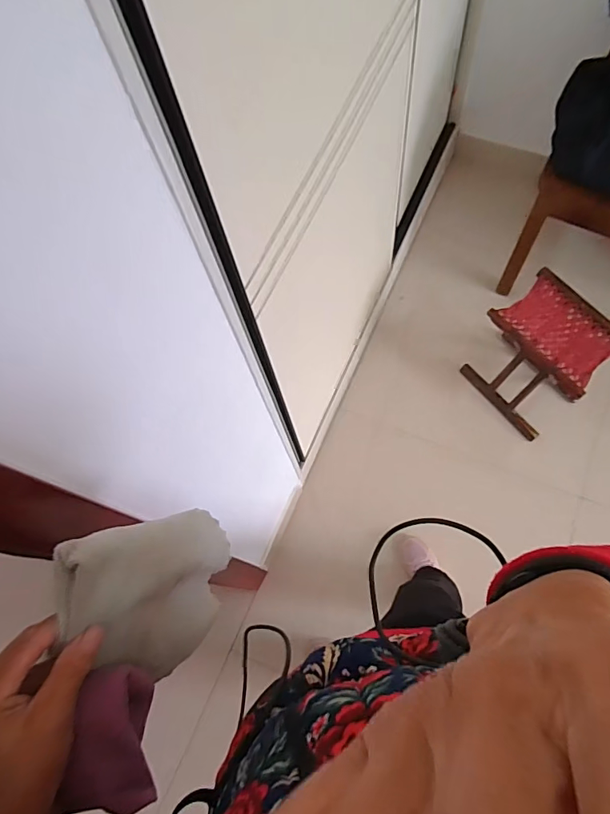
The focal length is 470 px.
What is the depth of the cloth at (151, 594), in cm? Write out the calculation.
Edges: (52, 564), (228, 564)
True size ≈ 14.4 cm
Apparent size = 228 − 52 = 176 px
Distance = focal length × true size / apparent size = 470 × 14.4 / 176 = 38.5 cm
